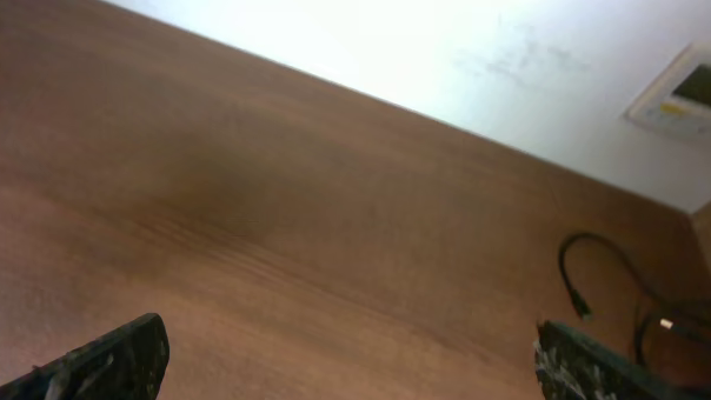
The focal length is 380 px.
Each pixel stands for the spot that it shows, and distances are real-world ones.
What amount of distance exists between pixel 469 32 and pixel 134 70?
22.01 inches

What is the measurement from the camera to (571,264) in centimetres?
58.1

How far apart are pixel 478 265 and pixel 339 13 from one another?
0.460 meters

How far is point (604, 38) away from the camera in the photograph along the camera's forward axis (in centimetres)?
55.1

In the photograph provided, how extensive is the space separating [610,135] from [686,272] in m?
0.255

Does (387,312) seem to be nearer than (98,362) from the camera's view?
No

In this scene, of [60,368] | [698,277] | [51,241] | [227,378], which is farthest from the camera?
[698,277]

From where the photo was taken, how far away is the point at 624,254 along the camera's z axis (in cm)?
61.8

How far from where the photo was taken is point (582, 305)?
0.537 metres

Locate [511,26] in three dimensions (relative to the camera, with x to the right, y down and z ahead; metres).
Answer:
(0.236, -0.263, 0.574)

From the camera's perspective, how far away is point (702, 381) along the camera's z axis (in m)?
0.505

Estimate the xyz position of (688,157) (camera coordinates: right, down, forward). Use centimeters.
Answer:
(56.7, -7.3, 64.4)

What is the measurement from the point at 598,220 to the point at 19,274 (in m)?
0.821

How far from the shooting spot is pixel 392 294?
48.8cm

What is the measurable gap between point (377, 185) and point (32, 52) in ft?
1.990

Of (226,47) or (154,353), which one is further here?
(226,47)

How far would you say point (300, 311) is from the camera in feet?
1.477

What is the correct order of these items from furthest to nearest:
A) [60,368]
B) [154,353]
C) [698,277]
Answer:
[698,277] → [154,353] → [60,368]

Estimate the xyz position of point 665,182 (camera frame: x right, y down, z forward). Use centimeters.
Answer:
(56.7, -3.1, 69.1)

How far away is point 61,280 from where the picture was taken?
1.364 ft

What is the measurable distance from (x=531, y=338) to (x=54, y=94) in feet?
2.525

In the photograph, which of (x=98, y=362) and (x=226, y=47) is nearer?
(x=98, y=362)

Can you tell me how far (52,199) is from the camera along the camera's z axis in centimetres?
47.1
